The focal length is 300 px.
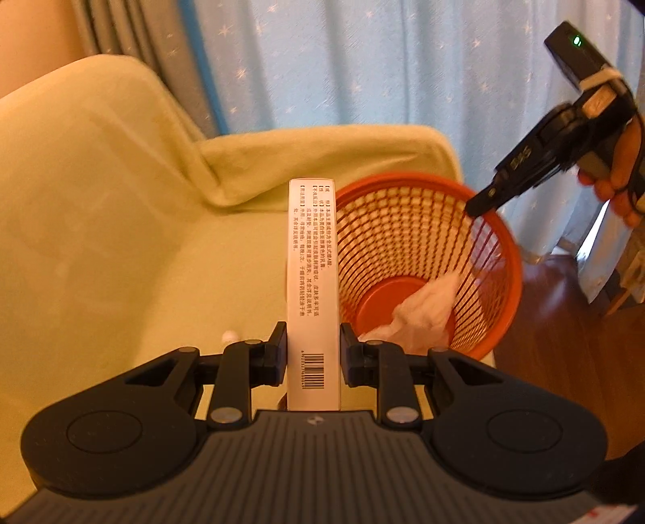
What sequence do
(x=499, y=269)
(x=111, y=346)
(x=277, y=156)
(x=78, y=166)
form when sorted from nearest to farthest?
(x=499, y=269)
(x=78, y=166)
(x=111, y=346)
(x=277, y=156)

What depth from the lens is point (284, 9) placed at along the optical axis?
1.545ft

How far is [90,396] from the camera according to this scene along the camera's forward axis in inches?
2.19

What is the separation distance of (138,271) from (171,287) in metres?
0.082

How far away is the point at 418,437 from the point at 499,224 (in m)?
0.271

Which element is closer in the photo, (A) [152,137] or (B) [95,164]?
(B) [95,164]

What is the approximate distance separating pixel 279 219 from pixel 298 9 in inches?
18.30

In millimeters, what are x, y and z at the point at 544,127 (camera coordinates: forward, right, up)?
(153, 161, 91)

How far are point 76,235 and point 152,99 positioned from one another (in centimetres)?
30.8

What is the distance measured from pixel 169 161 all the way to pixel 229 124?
211 mm

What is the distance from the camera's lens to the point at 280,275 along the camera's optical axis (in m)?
0.527

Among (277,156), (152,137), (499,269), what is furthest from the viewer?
(277,156)

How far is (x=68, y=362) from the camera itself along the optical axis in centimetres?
28.4

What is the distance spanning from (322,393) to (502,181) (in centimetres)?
21.3

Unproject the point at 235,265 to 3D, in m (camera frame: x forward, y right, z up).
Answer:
(0.556, -0.148, -0.012)

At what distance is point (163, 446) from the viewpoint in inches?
1.85

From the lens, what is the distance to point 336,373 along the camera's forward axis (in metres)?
0.127

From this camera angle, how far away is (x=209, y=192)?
64.1 cm

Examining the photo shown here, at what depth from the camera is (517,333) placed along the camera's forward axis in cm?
81.6

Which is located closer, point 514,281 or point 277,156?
point 514,281

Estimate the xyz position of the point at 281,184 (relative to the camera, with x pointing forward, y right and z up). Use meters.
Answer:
(0.624, -0.070, 0.154)

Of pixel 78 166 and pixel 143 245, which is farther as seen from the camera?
pixel 143 245

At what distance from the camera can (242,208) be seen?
0.676 m
